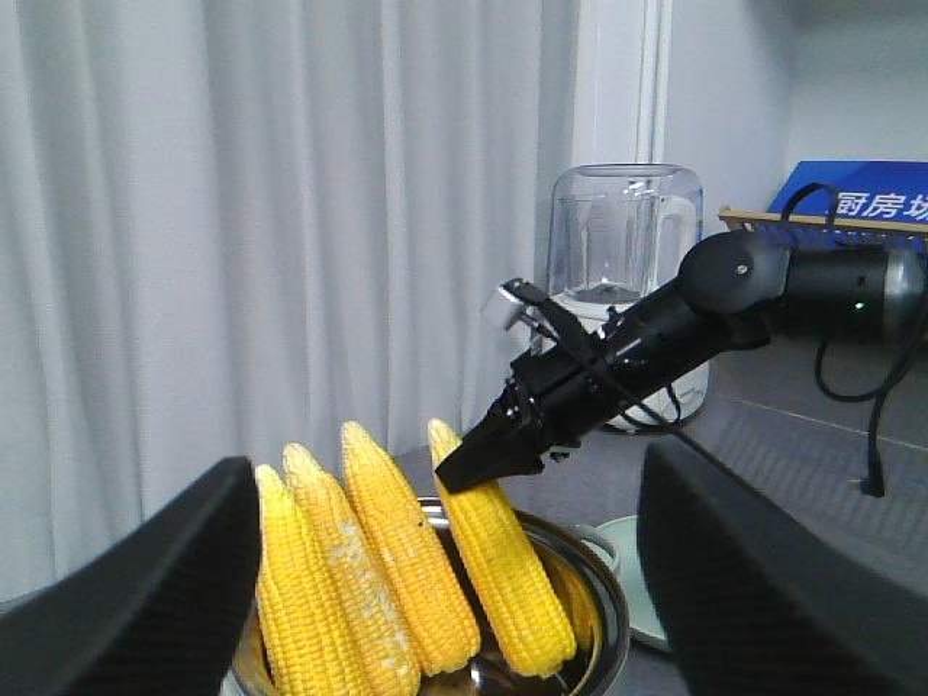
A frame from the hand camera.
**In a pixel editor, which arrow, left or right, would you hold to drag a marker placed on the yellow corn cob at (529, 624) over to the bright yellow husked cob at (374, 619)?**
left

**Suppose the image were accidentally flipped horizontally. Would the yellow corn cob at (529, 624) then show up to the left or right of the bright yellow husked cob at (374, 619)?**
left

